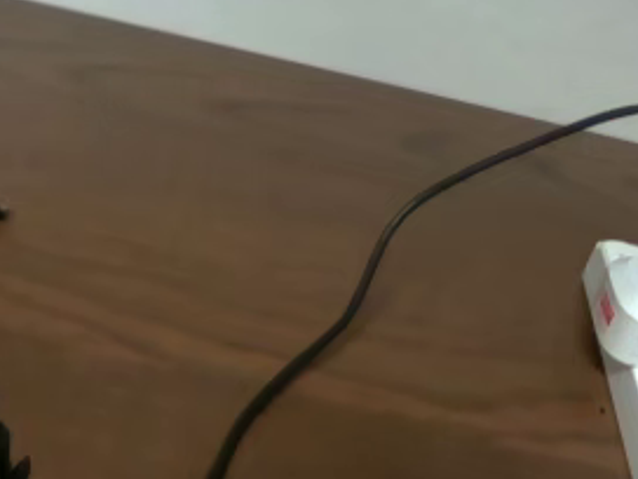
Say the depth of pixel (603, 351). In cm, please.
Answer: 36.0 centimetres
What depth does the camera see pixel (517, 62) at? In cm, please.
Answer: 58.4 centimetres
Where along the depth axis is pixel (188, 127), counting from the camera? In cm, please.
Answer: 50.3 centimetres
Depth to pixel (282, 341), please. In cm, please.
Answer: 35.3 centimetres
Which is further off, pixel (425, 149) or pixel (224, 407)?
Answer: Pixel (425, 149)
What's the depth of pixel (409, 217) in this frame? In cm, please.
Answer: 45.4 centimetres
